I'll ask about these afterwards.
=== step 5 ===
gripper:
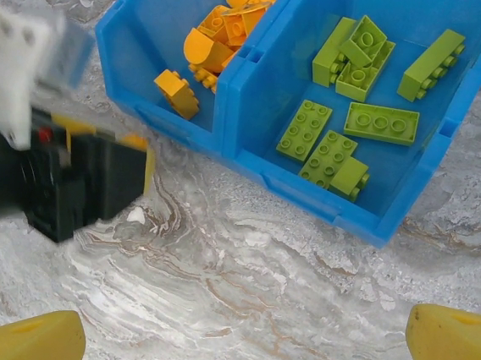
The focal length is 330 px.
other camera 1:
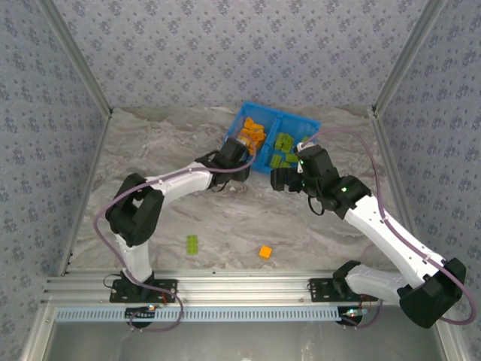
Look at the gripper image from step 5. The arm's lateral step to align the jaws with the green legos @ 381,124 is 134 mm right.
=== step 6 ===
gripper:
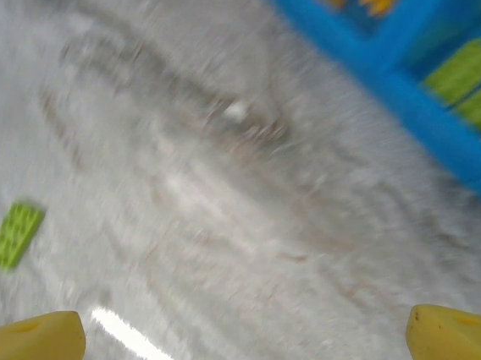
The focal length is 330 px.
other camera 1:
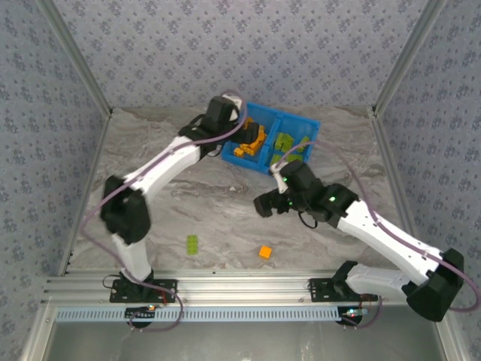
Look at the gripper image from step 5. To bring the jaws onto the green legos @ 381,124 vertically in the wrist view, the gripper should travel 1 mm up.
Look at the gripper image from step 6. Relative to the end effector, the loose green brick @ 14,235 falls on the left.
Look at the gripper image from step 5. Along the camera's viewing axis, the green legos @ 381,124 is 316 mm out.
